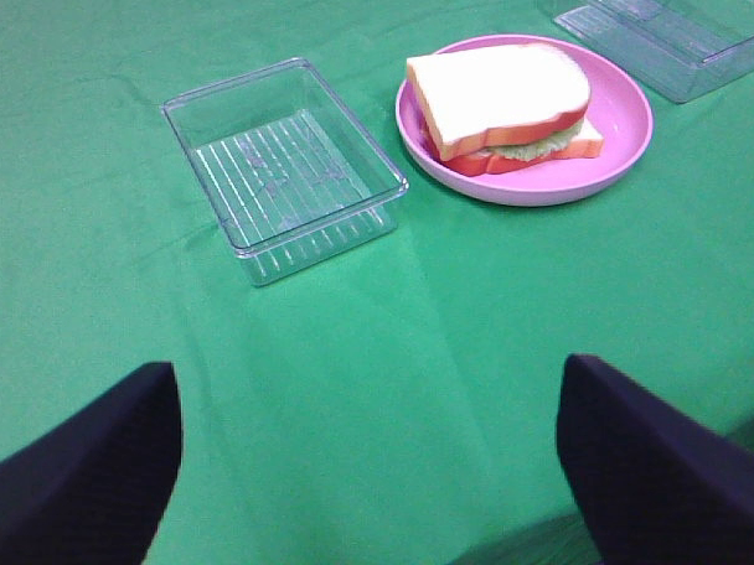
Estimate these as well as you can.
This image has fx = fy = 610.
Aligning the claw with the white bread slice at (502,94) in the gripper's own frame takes 11 cm right and 1 cm up.
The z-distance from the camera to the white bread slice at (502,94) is 49 cm.
